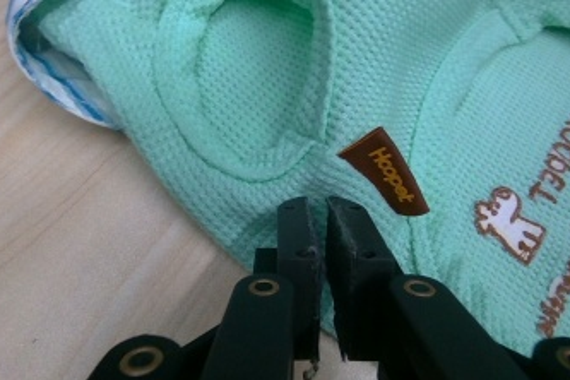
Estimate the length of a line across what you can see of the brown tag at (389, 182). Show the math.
Physical size: about 2.5 cm
Opposite edges: (360, 140), (411, 215)
Size in the image = sqrt((411 - 360)^2 + (215 - 140)^2) = 91 px
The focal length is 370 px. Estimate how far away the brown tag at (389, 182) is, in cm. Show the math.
Depth = focal length * physical size / size in the image = 370 * 2.5 / 91 = 10.2 cm
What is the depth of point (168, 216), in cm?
11.4
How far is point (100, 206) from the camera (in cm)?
11.3
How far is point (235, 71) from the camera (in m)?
0.113
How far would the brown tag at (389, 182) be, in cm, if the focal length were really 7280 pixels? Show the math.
Depth = focal length * physical size / size in the image = 7280 * 2.5 / 91 = 200.0 cm
